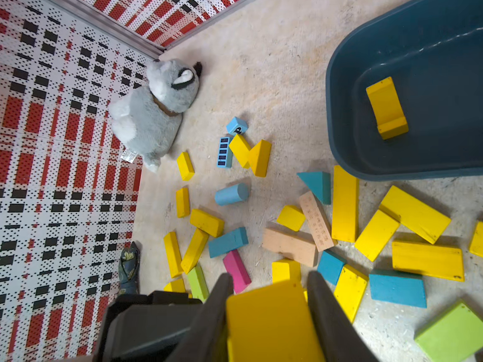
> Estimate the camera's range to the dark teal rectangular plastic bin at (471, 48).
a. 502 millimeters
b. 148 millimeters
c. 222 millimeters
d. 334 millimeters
c
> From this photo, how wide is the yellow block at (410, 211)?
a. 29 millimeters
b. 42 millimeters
a
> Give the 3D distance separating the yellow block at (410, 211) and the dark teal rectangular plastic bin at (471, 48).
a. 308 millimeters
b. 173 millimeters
b
